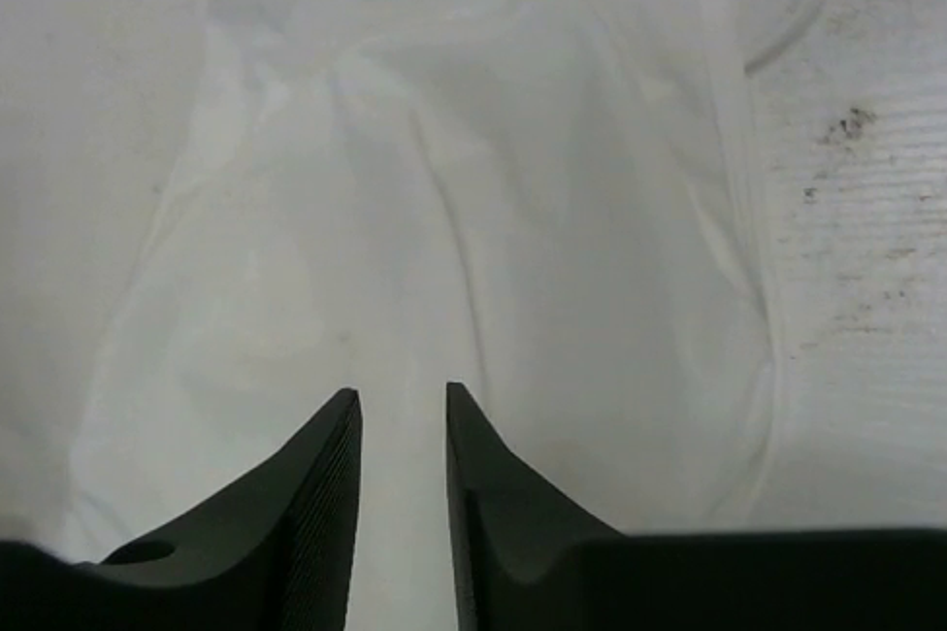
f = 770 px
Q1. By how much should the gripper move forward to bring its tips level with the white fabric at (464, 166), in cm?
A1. Approximately 10.1 centimeters

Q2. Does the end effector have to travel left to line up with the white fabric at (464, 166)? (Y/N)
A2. N

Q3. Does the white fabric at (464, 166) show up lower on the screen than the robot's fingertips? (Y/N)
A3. N

